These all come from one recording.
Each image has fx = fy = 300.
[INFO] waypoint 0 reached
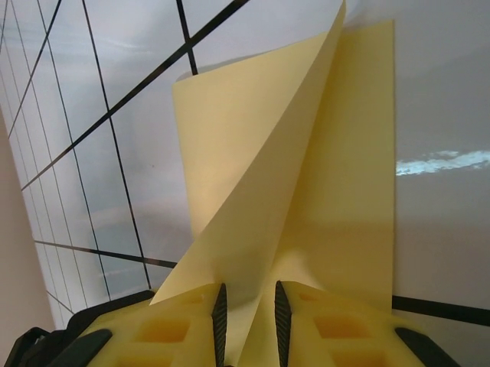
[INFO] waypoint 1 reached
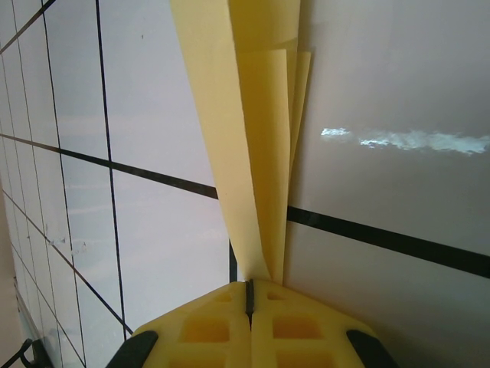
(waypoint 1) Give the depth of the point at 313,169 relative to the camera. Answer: 75 millimetres
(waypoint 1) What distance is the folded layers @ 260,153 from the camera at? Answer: 75 millimetres
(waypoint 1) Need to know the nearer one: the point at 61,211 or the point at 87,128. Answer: the point at 87,128
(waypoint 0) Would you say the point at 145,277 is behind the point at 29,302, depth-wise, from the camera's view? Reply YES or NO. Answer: NO
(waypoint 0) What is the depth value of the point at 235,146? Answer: 116 millimetres
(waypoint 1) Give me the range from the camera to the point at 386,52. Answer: 59 millimetres
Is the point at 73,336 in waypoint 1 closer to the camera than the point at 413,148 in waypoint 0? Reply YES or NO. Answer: NO
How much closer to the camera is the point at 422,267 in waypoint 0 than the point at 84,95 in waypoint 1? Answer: 104 millimetres
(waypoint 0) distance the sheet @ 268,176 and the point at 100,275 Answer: 257 millimetres
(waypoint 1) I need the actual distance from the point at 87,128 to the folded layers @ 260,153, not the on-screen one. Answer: 150 millimetres
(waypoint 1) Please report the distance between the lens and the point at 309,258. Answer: 80 millimetres
